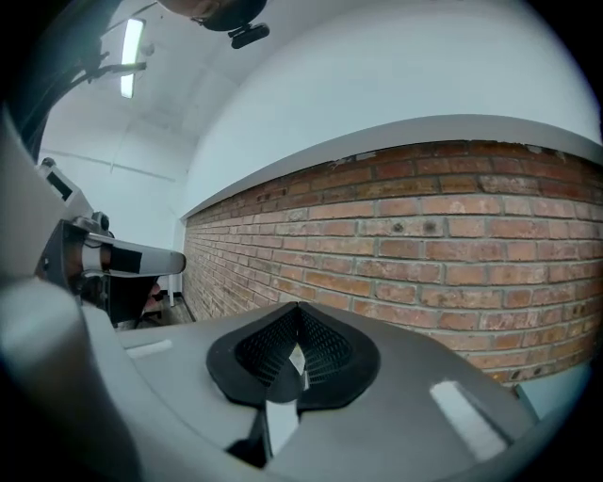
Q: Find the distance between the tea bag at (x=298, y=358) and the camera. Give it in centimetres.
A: Approximately 40.1 cm.
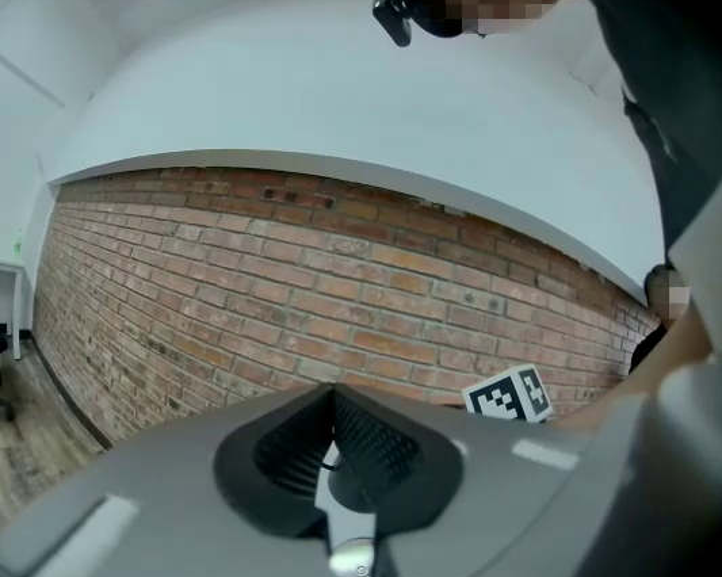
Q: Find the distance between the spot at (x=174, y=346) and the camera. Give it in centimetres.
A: Approximately 48.6 cm.
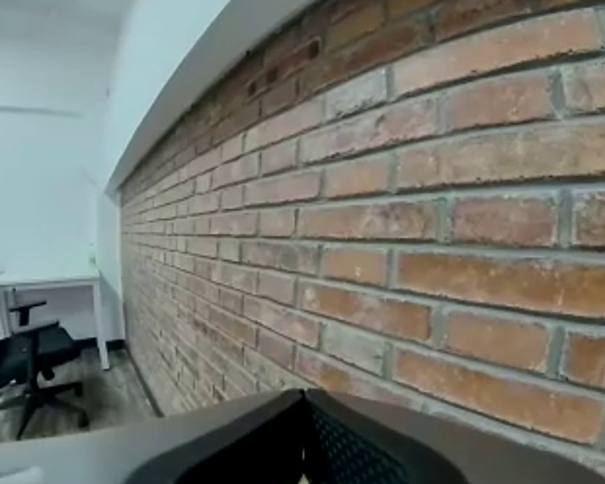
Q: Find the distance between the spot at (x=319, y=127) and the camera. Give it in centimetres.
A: Approximately 42.9 cm.
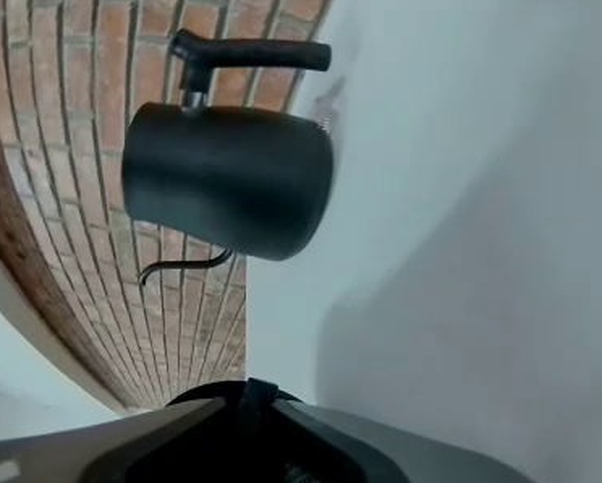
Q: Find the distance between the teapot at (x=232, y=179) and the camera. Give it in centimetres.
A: Approximately 15.8 cm.
